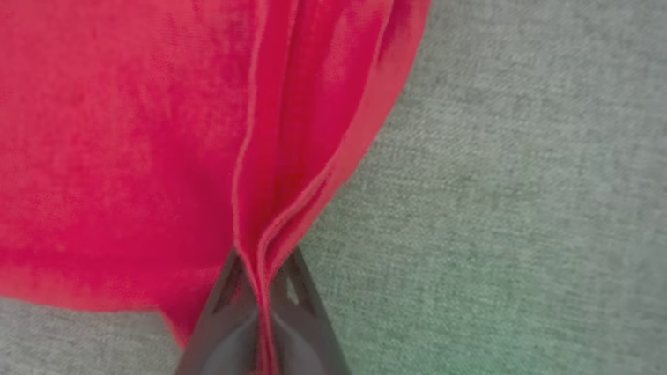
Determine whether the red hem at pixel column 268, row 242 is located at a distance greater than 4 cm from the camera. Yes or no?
Yes.
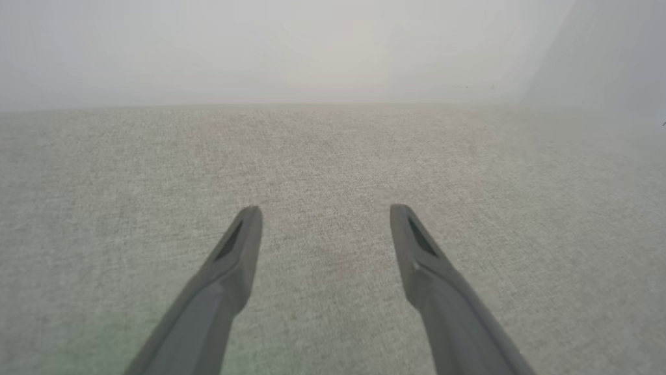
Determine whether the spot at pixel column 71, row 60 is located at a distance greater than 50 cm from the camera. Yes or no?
No.
